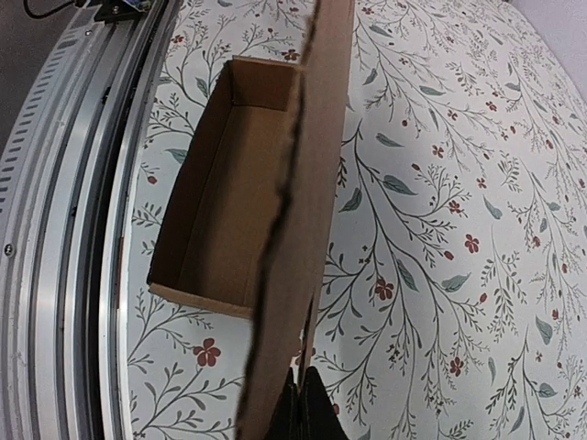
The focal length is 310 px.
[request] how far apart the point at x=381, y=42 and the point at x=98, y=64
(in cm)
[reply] 32.9cm
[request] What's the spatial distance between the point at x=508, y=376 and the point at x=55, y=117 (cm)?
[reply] 48.4cm
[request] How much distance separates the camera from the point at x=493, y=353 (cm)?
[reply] 20.8cm
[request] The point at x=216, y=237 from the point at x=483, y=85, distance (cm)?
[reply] 37.2cm
